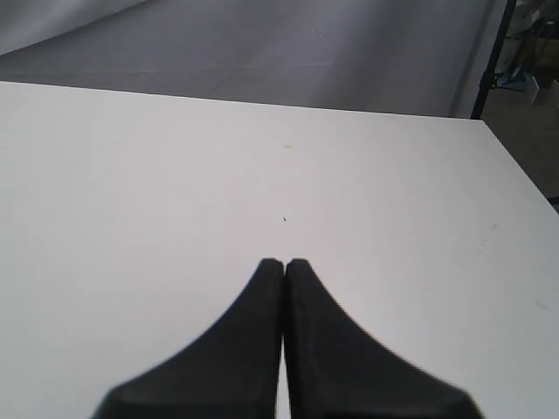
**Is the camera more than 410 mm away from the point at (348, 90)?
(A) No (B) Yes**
(B) Yes

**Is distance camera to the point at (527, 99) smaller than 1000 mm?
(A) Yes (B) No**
(B) No

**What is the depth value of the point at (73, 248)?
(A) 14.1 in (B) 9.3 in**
(A) 14.1 in

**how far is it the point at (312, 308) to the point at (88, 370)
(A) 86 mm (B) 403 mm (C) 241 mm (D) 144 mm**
(C) 241 mm

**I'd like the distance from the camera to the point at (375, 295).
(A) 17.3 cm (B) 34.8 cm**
(B) 34.8 cm

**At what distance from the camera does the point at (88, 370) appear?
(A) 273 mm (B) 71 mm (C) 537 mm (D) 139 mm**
(A) 273 mm

